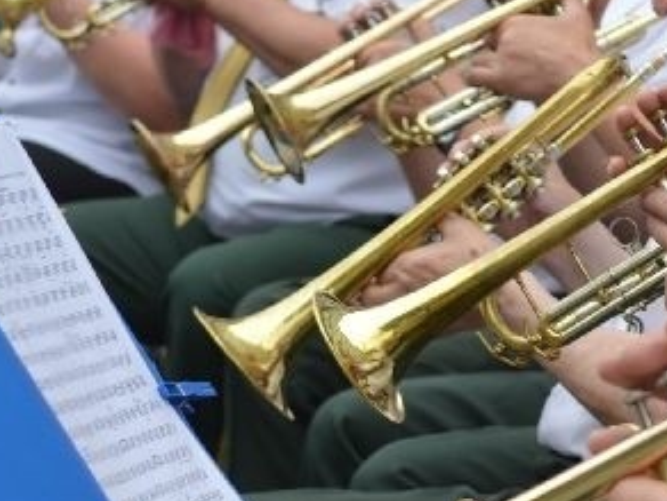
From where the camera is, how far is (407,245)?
3.60 meters

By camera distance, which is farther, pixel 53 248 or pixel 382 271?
pixel 382 271

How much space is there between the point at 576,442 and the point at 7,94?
2.53 meters

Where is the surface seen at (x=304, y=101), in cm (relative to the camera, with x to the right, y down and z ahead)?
(-5, -24, 445)

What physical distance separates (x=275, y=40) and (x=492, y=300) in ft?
5.46

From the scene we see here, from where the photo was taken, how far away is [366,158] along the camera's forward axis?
16.4ft

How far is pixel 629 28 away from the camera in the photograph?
163 inches

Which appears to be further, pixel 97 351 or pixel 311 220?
pixel 311 220

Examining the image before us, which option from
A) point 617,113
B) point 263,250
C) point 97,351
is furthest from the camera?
point 263,250

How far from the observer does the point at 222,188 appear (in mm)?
5146

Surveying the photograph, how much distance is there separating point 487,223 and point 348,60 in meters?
0.89

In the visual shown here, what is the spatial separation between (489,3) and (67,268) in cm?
191

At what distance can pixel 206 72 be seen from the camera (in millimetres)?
5402

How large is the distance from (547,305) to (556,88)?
0.61 meters

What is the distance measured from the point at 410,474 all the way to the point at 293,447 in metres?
0.82

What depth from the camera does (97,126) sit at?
226 inches

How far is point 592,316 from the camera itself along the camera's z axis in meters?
3.27

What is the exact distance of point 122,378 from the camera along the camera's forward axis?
2673 millimetres

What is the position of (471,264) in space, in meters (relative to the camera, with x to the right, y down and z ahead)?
(0.16, 0.02, 3.19)

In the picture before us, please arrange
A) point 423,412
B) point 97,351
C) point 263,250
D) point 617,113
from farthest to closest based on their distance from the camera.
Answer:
point 263,250 → point 423,412 → point 617,113 → point 97,351

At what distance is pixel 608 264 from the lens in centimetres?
356

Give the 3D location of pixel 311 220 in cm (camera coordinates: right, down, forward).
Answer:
(-4, -6, 505)
